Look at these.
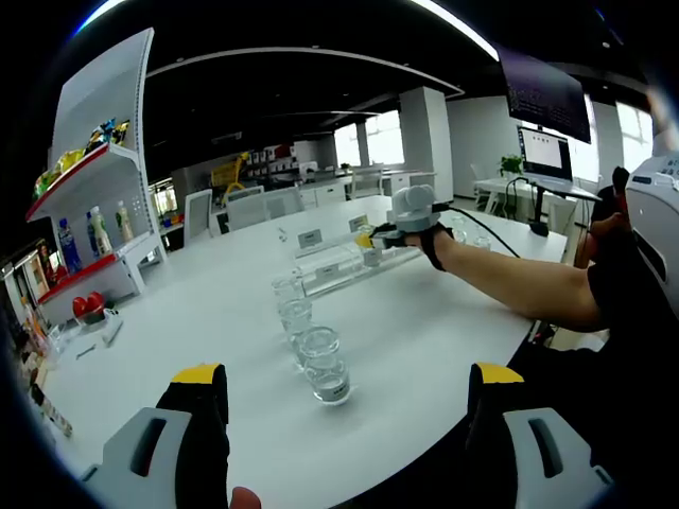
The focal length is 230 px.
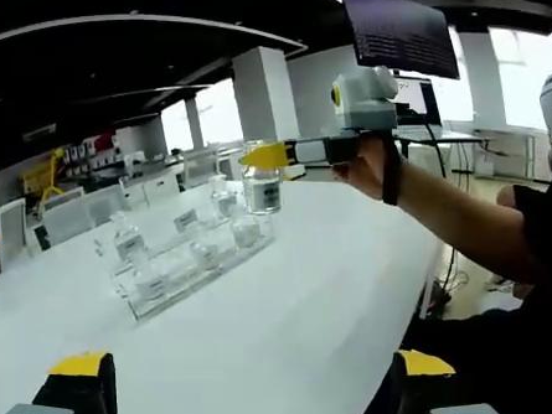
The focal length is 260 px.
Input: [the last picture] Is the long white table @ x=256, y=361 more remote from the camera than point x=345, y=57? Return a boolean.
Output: False
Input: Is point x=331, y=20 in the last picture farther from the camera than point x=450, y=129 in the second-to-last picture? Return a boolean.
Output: False
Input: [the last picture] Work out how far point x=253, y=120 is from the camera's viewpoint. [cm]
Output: 471 centimeters.
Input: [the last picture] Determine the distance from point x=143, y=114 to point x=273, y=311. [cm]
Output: 688 centimeters.
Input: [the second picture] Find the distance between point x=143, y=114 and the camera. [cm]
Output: 579 centimeters.
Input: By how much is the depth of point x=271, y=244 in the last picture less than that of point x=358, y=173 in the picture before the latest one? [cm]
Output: 228 centimeters.
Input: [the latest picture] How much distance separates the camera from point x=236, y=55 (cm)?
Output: 449 centimeters.
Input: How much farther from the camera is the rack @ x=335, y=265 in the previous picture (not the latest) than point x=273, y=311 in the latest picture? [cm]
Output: 11 centimeters.
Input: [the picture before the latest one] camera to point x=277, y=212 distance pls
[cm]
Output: 125 centimeters.
